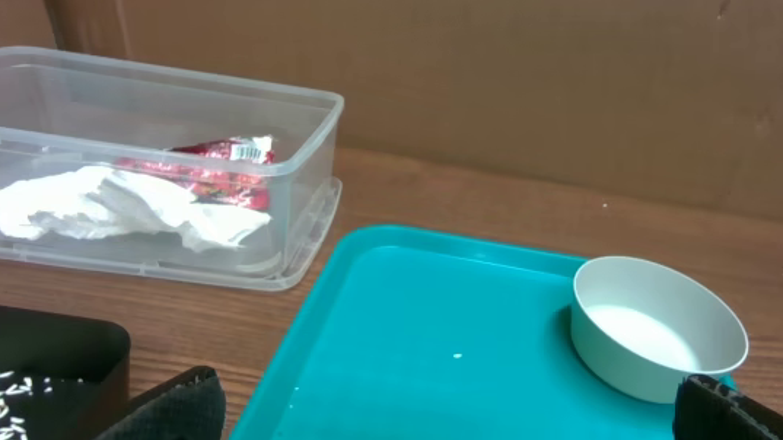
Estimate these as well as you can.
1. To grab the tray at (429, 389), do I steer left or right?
Left.
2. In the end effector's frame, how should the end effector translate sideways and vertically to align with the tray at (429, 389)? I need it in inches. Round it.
Left by 1in and down by 6in.
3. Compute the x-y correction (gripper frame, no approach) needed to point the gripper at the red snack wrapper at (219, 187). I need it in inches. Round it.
Left by 6in and down by 2in.
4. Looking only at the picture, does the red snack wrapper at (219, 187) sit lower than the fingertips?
No.
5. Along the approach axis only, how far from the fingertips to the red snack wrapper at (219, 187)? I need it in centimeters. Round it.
23cm.
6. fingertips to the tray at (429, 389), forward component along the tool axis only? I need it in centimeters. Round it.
15cm.
